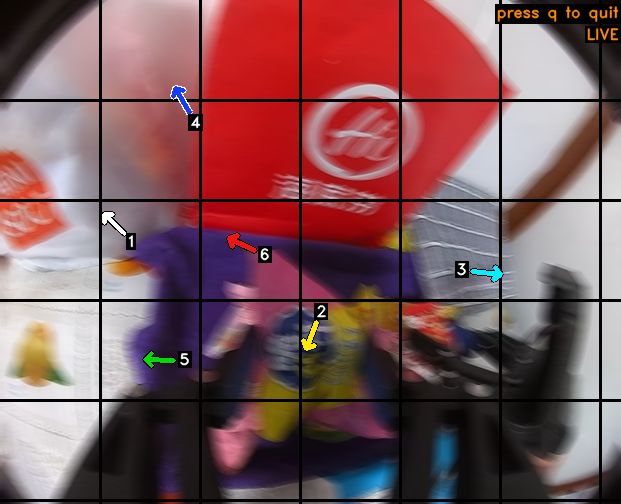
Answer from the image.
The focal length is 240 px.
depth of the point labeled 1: 12.5 centimetres
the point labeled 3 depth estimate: 36.9 centimetres
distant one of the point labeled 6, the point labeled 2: The point labeled 6
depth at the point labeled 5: 12.8 centimetres
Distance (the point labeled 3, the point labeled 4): 60.5 centimetres
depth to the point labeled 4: 16.0 centimetres
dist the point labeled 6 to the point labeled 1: 11.3 centimetres
